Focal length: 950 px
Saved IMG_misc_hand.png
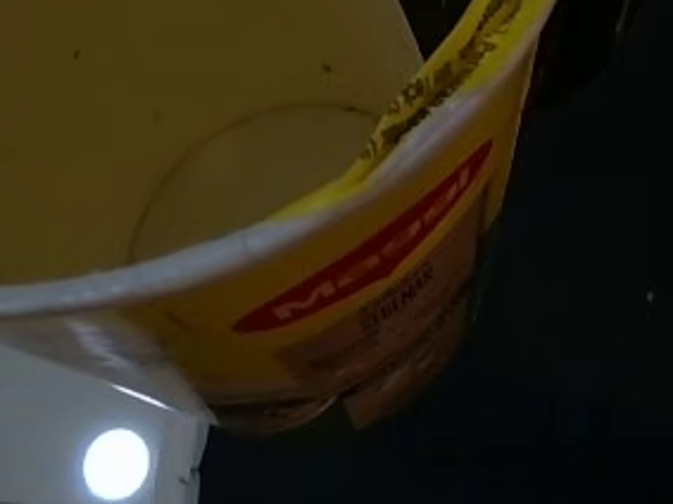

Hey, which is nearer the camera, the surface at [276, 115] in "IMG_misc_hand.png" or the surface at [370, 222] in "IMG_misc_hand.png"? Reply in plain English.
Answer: The surface at [370, 222] in "IMG_misc_hand.png" is nearer the lens.
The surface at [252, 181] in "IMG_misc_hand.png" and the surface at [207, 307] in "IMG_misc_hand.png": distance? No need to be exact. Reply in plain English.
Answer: About 9 cm, straight-line.
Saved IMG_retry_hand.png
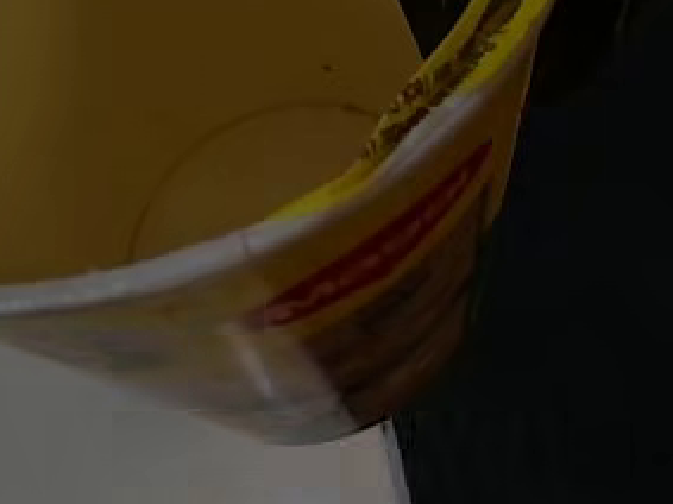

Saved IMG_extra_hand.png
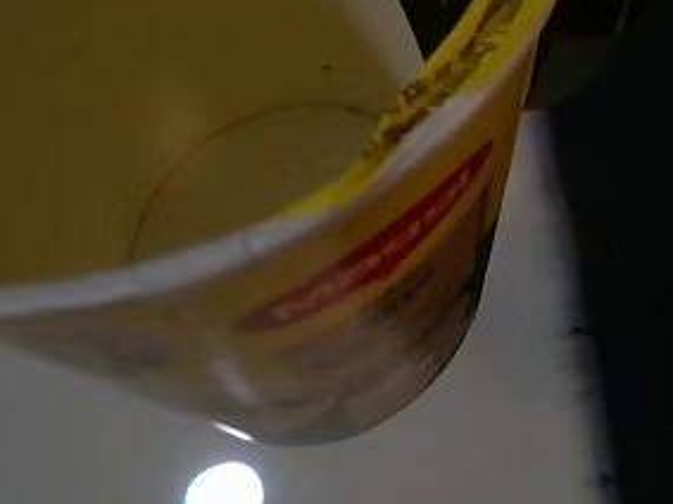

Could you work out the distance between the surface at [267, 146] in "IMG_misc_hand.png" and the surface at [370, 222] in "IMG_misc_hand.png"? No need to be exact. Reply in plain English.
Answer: 9 cm or so.
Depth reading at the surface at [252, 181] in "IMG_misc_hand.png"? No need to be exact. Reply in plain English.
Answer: I'd estimate 15 cm.
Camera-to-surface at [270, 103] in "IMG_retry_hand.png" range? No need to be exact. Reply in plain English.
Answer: Close to 16 cm.
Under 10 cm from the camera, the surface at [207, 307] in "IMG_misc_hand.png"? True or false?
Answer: True
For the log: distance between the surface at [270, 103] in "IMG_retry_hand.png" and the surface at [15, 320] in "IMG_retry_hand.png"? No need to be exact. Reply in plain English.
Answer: 11 cm or so.
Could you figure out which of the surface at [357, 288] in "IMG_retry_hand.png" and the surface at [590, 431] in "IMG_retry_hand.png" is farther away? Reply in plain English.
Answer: The surface at [590, 431] in "IMG_retry_hand.png", by depth.
